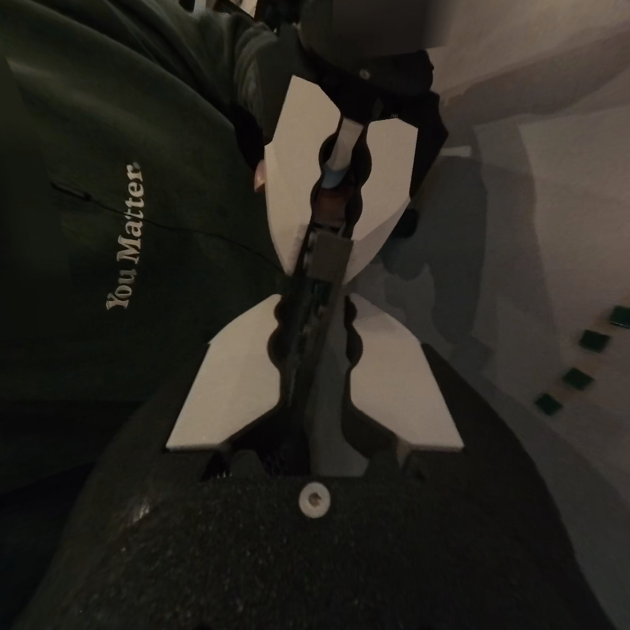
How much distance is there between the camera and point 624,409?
0.114 metres

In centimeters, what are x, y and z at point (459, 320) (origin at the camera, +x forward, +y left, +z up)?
(17.4, -9.5, -0.3)

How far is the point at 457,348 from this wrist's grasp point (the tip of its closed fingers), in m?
0.103

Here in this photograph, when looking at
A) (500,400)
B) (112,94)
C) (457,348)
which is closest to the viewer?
(500,400)

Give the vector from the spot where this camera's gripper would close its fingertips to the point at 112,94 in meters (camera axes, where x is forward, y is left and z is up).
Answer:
(0.070, 0.164, 0.170)

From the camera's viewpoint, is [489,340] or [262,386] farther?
[489,340]

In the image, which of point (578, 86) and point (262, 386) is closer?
point (262, 386)

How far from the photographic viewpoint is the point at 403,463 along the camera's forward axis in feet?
0.210

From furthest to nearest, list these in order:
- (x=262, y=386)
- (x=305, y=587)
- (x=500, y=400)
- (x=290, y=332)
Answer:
1. (x=500, y=400)
2. (x=290, y=332)
3. (x=262, y=386)
4. (x=305, y=587)

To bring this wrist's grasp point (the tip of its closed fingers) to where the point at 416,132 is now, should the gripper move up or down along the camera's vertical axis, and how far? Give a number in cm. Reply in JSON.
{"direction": "up", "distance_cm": 8.3}

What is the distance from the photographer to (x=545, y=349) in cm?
13.8

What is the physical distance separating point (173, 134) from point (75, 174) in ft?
0.277

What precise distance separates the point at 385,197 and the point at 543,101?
4.73 inches

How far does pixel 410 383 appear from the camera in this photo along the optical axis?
79 mm

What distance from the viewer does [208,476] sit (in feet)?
0.192

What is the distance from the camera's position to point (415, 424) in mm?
67

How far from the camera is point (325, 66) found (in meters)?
0.126

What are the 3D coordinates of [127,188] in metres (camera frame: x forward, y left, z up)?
(0.216, 0.153, 0.103)

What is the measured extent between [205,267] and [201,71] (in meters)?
0.216

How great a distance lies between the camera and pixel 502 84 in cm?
16.6

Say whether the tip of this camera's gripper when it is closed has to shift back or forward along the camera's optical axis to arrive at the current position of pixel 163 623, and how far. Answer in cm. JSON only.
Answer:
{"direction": "back", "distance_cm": 10.7}

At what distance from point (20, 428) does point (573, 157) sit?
0.387 m

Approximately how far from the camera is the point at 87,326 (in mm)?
212

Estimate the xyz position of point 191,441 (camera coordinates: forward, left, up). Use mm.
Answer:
(63, 30, -30)

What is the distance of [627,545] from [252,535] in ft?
0.544

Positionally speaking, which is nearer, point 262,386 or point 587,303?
point 262,386
